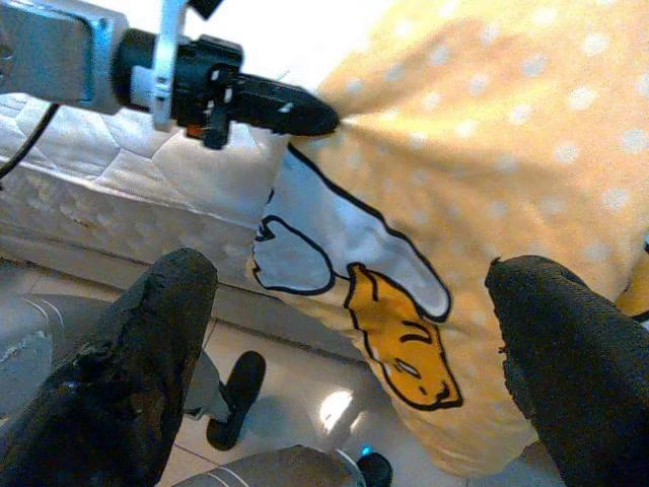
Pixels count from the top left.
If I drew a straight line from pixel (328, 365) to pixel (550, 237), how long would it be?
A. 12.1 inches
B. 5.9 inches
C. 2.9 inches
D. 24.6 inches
D
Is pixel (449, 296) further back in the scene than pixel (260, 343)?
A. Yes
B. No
B
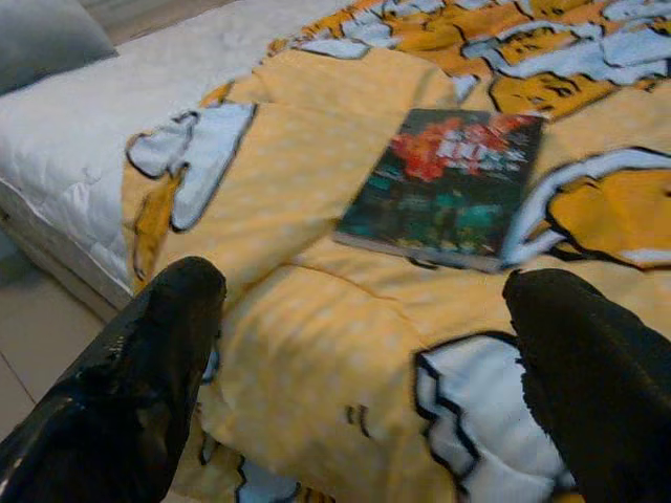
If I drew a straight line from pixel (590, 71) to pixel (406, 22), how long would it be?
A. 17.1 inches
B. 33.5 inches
A
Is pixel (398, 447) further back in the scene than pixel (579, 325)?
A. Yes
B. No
A
